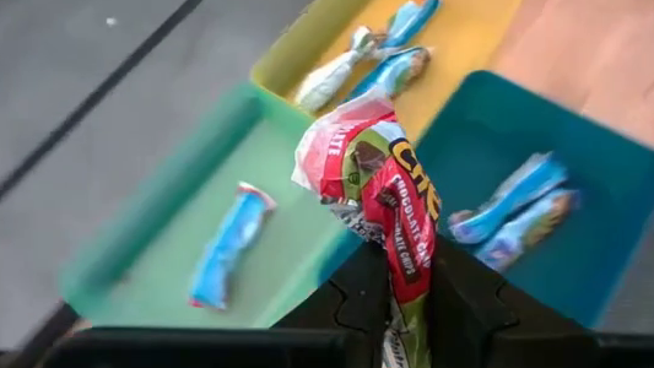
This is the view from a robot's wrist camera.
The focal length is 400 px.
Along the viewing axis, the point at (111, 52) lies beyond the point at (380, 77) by 136.0 cm.
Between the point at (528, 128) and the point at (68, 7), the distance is 227.5 cm.
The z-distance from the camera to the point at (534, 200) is 34.9 cm.
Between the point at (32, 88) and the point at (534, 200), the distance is 207.7 cm.
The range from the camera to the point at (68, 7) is 195.2 cm.
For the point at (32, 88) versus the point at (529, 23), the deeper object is the point at (32, 88).
